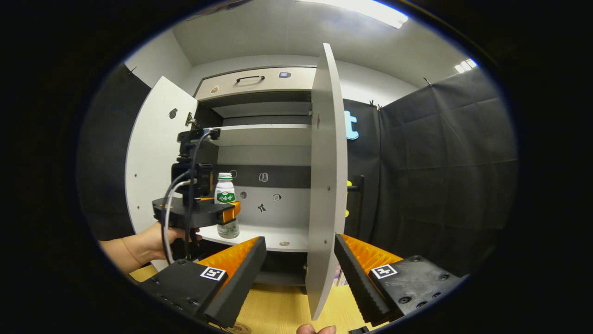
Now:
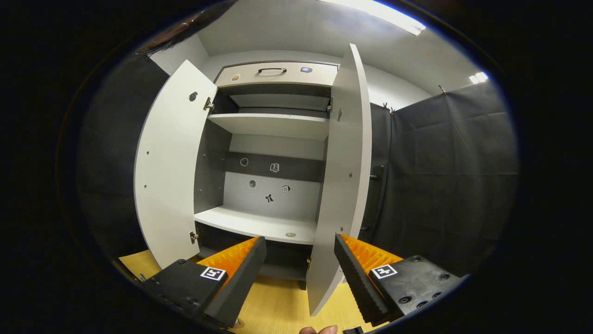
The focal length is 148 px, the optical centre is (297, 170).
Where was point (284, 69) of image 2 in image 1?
[262, 77]
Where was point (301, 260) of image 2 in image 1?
[298, 268]
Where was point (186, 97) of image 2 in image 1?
[166, 114]
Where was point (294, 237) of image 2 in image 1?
[288, 245]
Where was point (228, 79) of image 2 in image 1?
[207, 92]
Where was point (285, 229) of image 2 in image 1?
[278, 238]
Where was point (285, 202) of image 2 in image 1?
[277, 211]
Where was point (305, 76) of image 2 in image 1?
[284, 81]
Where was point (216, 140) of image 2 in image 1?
[204, 154]
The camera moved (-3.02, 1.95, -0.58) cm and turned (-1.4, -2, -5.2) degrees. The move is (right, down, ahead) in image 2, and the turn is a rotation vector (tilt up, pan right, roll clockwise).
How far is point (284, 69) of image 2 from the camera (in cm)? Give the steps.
In image 1: (262, 77)
Lens distortion: too large to triangulate
Depth ≈ 44.9 cm
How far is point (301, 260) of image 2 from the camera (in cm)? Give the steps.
In image 1: (298, 268)
Lens distortion: too large to triangulate
Depth ≈ 55.7 cm
